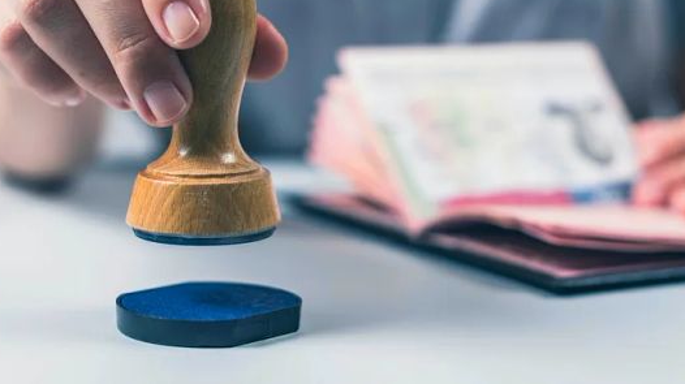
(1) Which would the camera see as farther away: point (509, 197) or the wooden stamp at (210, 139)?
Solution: Point (509, 197).
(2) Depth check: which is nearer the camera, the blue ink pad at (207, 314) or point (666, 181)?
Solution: The blue ink pad at (207, 314).
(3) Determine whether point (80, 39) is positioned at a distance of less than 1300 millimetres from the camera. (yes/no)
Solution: Yes.
